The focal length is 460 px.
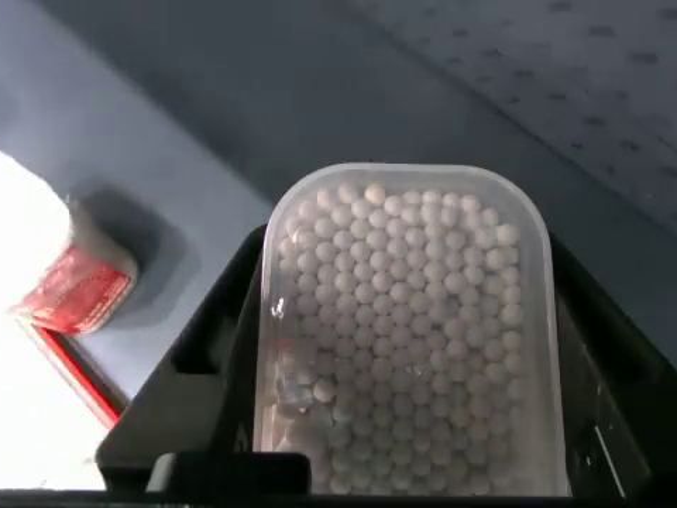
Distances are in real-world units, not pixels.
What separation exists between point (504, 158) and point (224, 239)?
0.605ft

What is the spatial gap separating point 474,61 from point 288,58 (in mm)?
144

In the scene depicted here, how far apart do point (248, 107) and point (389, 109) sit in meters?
0.102

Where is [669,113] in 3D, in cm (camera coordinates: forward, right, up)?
(21.6, 15.8, 6.7)

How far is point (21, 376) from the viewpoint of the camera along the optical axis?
27.0cm

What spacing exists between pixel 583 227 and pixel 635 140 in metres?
0.059

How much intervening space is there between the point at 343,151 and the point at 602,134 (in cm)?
15.7

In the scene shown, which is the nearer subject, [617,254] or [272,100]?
[617,254]

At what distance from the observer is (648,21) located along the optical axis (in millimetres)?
196

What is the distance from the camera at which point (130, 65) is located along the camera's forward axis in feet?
1.199

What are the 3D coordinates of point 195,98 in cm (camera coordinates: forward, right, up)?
(34.9, -10.5, 11.5)

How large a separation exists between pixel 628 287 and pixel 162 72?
353 mm

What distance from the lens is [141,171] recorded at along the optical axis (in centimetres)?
32.8

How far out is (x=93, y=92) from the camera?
0.357 metres

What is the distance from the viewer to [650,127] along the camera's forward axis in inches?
8.99

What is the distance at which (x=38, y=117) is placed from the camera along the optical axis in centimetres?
35.1

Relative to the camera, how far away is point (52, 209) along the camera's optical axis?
0.220 m

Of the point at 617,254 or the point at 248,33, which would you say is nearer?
the point at 617,254

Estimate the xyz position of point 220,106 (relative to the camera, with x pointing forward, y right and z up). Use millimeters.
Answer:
(345, -85, 108)

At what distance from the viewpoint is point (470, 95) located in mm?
313

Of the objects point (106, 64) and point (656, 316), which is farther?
point (106, 64)
